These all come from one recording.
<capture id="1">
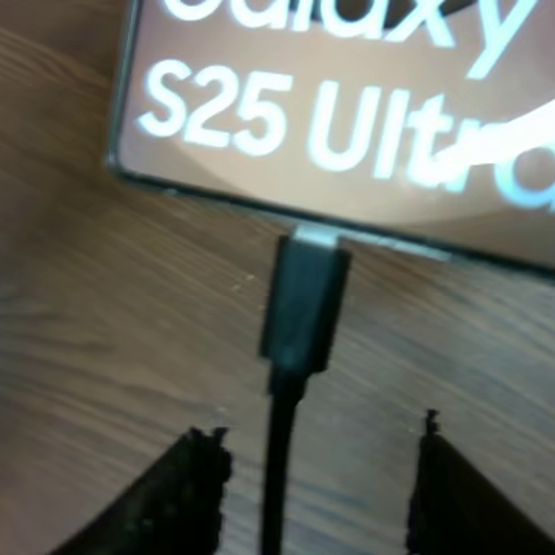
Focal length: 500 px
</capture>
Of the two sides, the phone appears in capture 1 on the right.
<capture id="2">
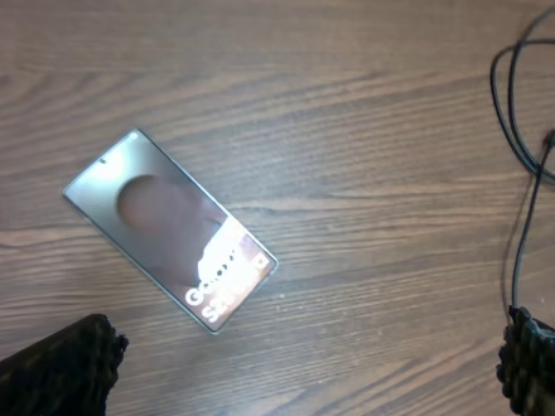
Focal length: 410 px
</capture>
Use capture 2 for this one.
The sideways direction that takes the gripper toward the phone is left.
